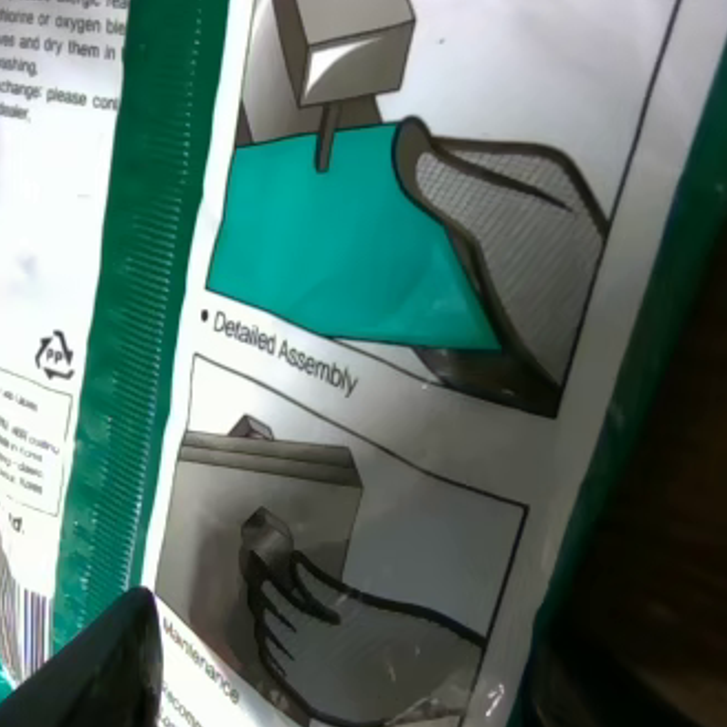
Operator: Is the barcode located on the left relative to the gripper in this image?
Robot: Yep
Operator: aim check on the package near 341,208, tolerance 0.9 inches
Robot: Nope
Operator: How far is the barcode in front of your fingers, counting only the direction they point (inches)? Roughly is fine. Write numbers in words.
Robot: One inch
